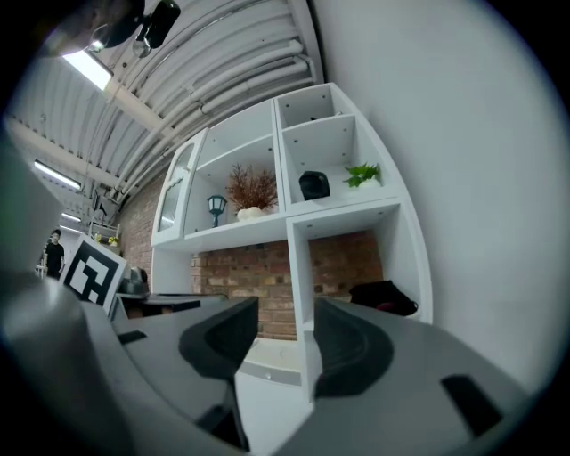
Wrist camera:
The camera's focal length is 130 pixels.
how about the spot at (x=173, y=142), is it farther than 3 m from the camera No.
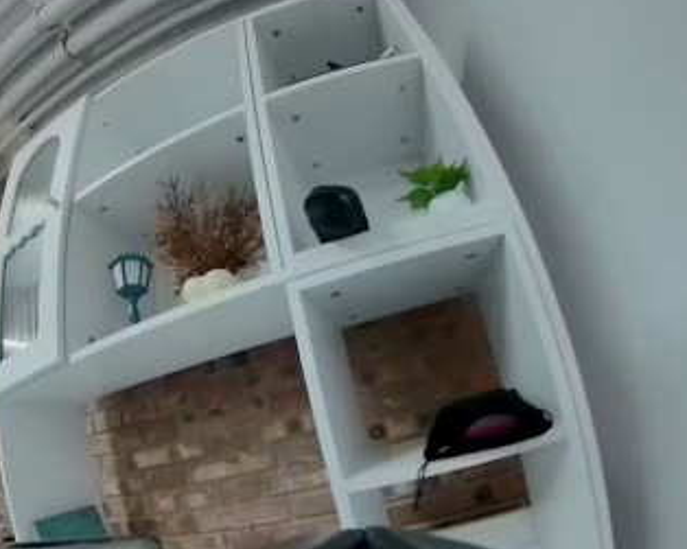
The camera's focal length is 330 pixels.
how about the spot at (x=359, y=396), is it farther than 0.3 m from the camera Yes.
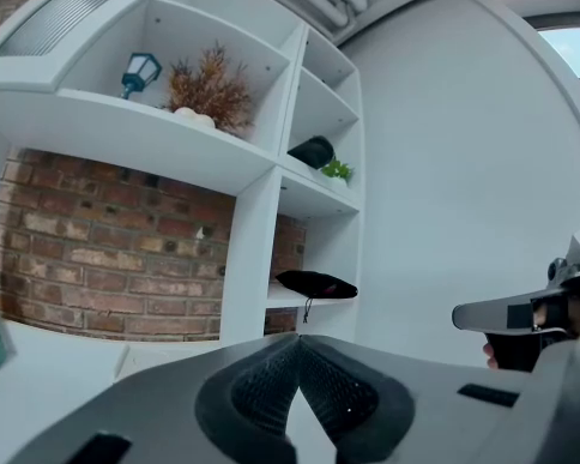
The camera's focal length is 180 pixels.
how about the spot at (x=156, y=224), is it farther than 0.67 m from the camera No.
